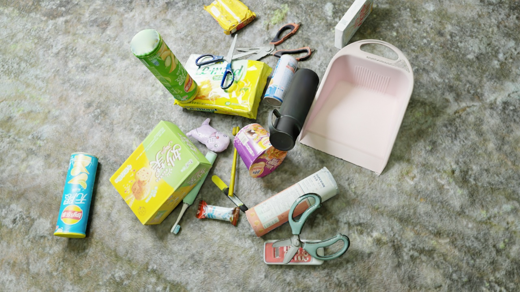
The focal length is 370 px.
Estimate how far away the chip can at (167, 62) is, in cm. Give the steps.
Edge pixels: (138, 32), (190, 101)
Physical size across the view ~ 20.4 cm
Size in the image = sqrt((190 - 138)**2 + (101 - 32)**2) = 86 px
Distance = focal length * physical size / size in the image = 370 * 20.4 / 86 = 87.8 cm
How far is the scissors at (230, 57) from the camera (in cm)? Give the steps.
Edge pixels: (256, 50), (221, 88)
Physical size across the view ~ 13.7 cm
Size in the image = sqrt((256 - 221)**2 + (88 - 50)**2) = 52 px
Distance = focal length * physical size / size in the image = 370 * 13.7 / 52 = 97.5 cm
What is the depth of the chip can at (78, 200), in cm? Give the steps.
Edge pixels: (86, 153), (68, 237)
Physical size across the view ~ 22.1 cm
Size in the image = sqrt((86 - 68)**2 + (237 - 153)**2) = 86 px
Distance = focal length * physical size / size in the image = 370 * 22.1 / 86 = 95.1 cm
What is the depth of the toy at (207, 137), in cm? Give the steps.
Edge pixels: (197, 127), (222, 151)
Physical size across the view ~ 9.0 cm
Size in the image = sqrt((222 - 197)**2 + (151 - 127)**2) = 35 px
Distance = focal length * physical size / size in the image = 370 * 9.0 / 35 = 95.1 cm
